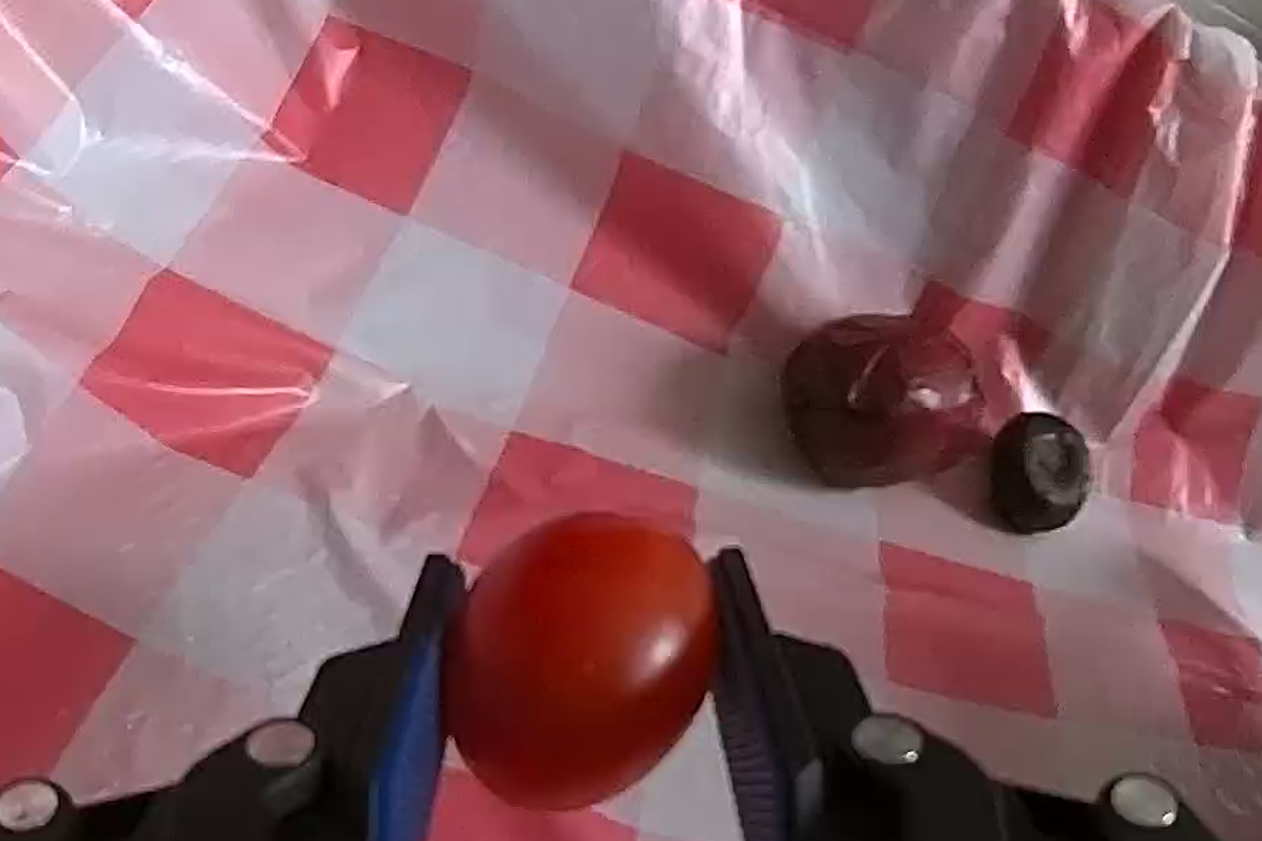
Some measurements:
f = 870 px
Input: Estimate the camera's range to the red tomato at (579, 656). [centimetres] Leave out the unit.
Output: 9.6
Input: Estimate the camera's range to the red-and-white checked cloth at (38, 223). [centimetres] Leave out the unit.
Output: 20.5
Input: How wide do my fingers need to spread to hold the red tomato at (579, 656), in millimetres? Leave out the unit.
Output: 31
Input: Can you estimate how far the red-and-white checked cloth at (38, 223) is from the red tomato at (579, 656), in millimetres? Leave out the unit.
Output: 200
